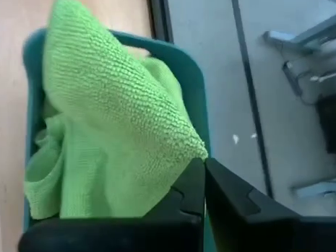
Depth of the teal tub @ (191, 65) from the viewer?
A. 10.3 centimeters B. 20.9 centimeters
B.
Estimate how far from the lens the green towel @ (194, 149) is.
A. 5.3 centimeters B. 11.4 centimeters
B.
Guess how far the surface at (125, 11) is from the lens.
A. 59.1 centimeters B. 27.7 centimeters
B.
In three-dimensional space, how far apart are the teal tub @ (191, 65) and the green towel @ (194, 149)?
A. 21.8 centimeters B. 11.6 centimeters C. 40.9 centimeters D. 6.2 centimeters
B.
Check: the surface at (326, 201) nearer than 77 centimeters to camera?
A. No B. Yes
A.
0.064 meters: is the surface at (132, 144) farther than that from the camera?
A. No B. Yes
B.
